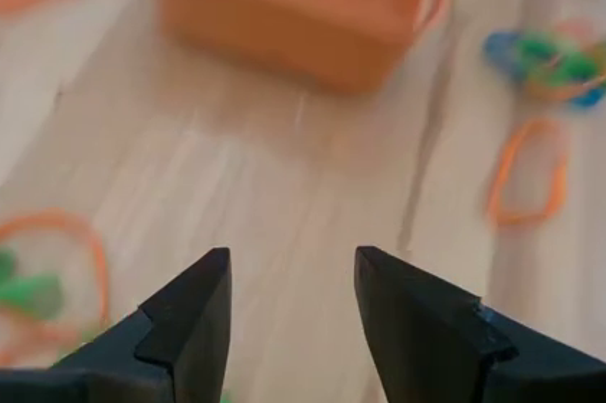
| L/R offset from the fingertips to the orange basket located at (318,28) | 0.9in to the right |
| depth at the orange basket | 8.6in |
| wrist cam up-down from the gripper's centerline to the orange basket | 2.1in up |
